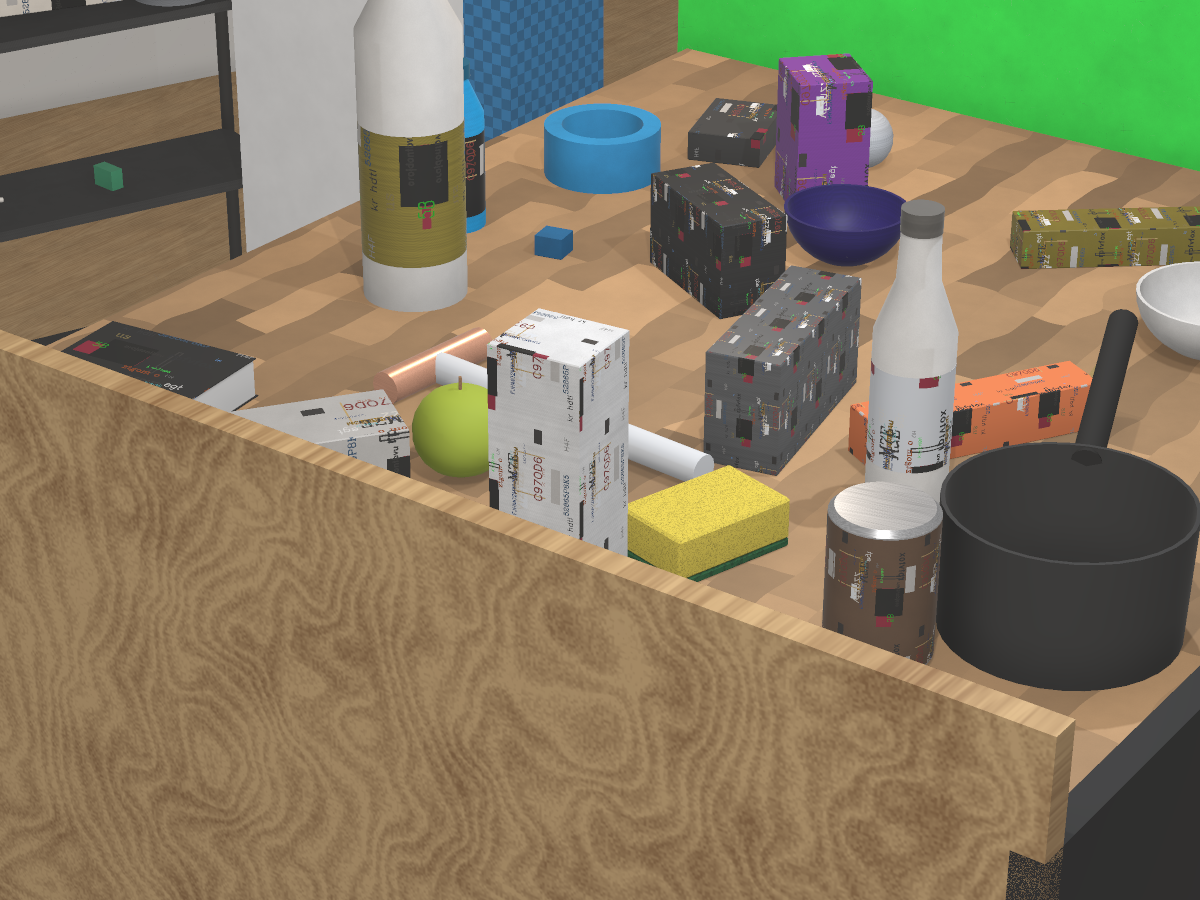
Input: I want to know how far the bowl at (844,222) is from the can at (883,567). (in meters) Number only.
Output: 0.74
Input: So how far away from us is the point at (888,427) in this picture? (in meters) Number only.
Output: 1.96
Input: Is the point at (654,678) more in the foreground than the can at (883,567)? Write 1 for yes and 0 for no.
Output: 1
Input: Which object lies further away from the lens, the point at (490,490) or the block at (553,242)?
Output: block at (553,242)
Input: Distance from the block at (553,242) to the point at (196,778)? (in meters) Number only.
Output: 0.75
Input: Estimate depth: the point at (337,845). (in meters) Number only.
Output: 1.74
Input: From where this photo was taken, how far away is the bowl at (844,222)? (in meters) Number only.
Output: 2.44
